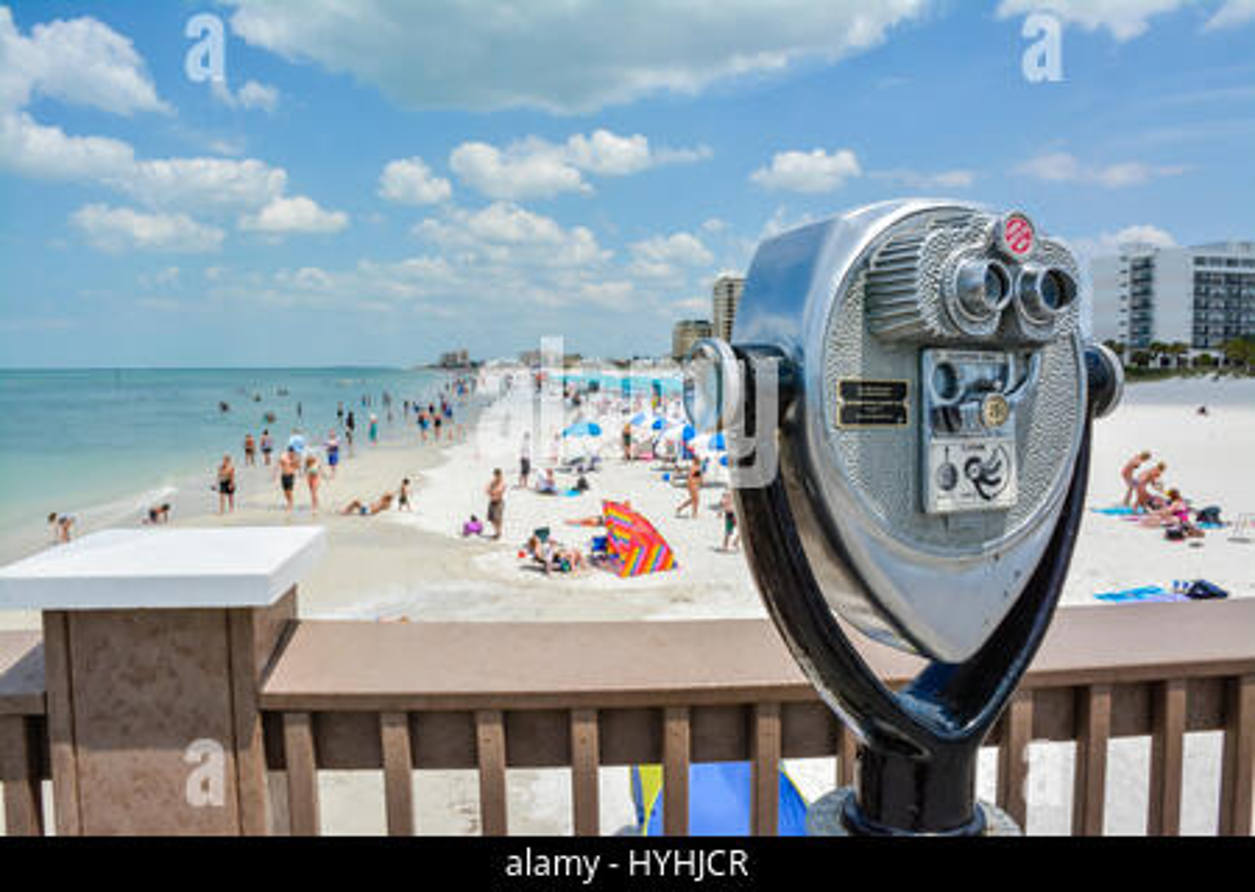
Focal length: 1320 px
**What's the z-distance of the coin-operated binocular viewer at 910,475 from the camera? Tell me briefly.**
Estimated at 1.62 m.

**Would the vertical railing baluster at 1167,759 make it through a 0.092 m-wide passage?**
Yes.

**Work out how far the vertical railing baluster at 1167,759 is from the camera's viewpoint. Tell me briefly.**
1.95 m from the camera.

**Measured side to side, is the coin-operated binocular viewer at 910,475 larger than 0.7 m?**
No.

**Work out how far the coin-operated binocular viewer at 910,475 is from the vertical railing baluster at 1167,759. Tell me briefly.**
My estimate is 0.70 m.

